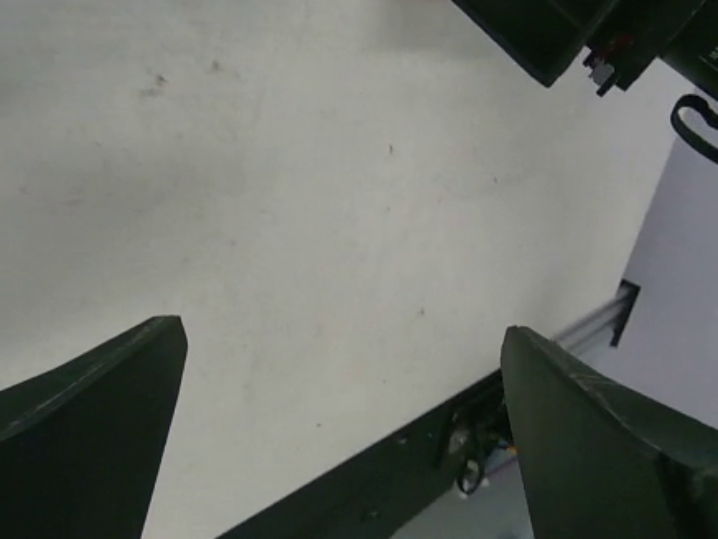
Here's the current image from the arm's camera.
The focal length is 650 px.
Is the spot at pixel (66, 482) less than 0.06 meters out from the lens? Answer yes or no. no
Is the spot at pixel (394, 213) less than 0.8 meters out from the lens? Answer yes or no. yes
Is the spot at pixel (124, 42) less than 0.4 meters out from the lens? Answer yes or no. yes
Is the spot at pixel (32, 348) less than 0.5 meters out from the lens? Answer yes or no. yes
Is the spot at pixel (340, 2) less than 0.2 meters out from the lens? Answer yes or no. no
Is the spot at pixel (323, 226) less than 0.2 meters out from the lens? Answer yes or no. no
